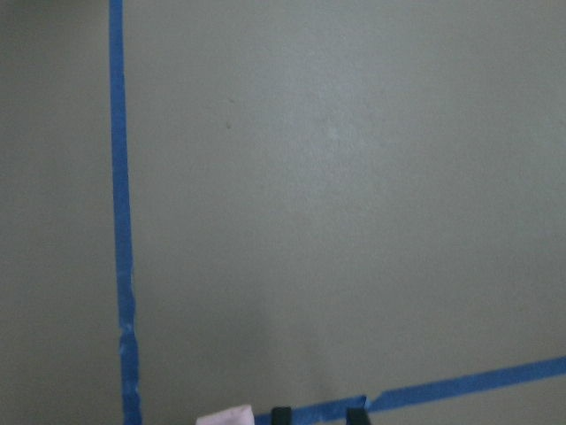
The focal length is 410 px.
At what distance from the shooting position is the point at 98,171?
0.266 m

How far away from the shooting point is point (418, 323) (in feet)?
0.816

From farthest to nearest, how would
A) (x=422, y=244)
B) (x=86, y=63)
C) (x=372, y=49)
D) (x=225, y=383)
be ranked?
(x=372, y=49), (x=86, y=63), (x=422, y=244), (x=225, y=383)

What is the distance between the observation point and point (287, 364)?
0.235m

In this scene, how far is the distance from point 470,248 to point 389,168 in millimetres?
74

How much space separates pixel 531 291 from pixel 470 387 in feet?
0.245

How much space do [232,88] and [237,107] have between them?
16mm

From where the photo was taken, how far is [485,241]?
0.889ft

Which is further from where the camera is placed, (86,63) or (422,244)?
(86,63)

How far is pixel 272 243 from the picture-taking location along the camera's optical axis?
0.259m

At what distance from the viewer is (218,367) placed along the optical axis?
23.1 centimetres

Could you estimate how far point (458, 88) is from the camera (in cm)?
31.2

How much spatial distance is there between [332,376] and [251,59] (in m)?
0.226

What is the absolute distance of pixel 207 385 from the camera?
8.96 inches

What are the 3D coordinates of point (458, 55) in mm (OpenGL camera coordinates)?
(138, 123, -323)

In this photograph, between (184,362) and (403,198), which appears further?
(403,198)

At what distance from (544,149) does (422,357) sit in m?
0.181

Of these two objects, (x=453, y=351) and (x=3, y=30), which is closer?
(x=453, y=351)

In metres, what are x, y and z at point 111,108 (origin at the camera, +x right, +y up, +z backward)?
(-0.119, 0.071, -0.283)

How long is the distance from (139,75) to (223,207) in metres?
0.118

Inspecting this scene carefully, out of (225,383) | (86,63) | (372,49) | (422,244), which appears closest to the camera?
(225,383)

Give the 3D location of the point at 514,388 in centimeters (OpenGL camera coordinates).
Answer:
(13.6, -10.4, -24.0)

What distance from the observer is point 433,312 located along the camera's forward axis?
0.252 m
